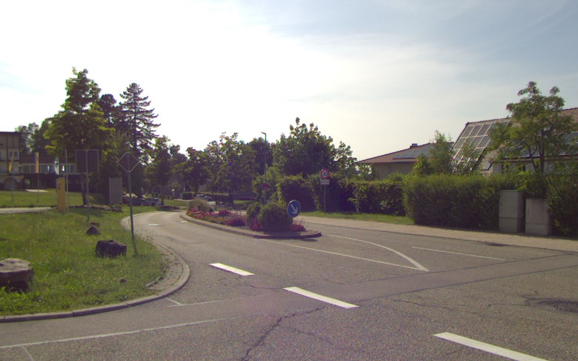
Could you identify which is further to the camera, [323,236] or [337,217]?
[337,217]

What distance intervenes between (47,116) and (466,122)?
42.1 meters

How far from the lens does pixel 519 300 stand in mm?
7104

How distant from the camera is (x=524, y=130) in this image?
17.3 m

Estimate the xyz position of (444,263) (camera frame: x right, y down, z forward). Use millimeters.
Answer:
(3380, 1756, 10717)

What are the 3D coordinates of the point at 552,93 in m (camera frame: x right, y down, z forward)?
(9.90, -3.15, 19.21)

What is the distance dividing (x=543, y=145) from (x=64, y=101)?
101ft

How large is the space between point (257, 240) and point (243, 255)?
3402 millimetres

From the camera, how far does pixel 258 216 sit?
17496 millimetres

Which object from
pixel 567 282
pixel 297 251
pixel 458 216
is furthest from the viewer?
pixel 458 216

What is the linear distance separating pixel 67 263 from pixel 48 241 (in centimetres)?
320

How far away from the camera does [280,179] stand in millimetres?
40140

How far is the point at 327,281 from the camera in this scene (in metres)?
8.22

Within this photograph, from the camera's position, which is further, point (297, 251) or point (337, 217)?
point (337, 217)

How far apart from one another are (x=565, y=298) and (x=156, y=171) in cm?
5550

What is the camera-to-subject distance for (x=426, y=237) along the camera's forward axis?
16248 mm

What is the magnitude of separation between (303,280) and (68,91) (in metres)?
30.8

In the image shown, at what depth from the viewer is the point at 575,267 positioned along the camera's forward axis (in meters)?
10.3

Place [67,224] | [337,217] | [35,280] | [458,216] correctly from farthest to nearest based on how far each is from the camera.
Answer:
[337,217]
[458,216]
[67,224]
[35,280]

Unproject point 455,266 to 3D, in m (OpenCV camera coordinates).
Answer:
(3.44, 1.74, 10.18)

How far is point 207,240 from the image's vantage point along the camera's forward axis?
1449 centimetres

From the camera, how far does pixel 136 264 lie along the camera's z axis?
8711mm

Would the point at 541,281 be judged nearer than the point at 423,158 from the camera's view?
Yes
